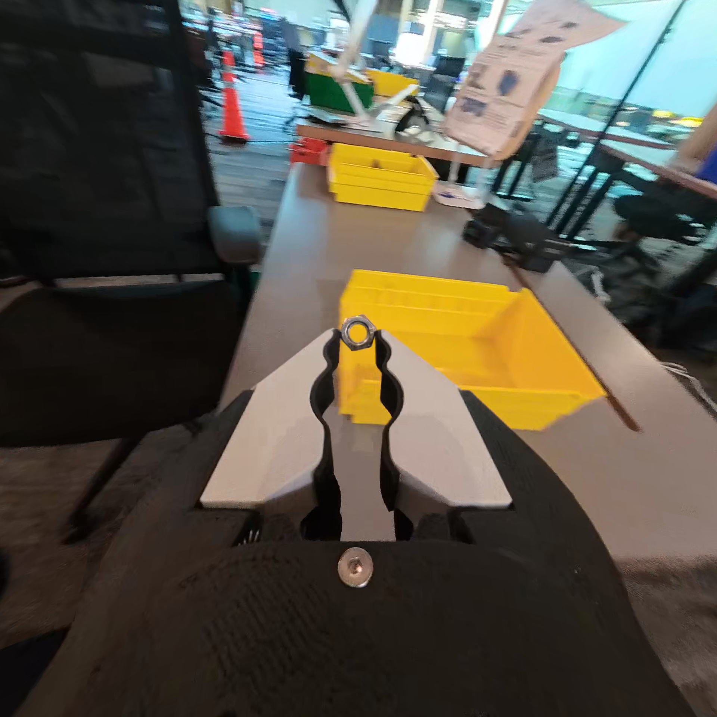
the yellow bin at (485,349) observed depth: 519 millimetres
the black chair at (108,194) depth (from camera): 680 millimetres
the surface at (31,146) distance from viewpoint: 601 millimetres
the surface at (154,286) vs the surface at (705,405) farther: the surface at (705,405)
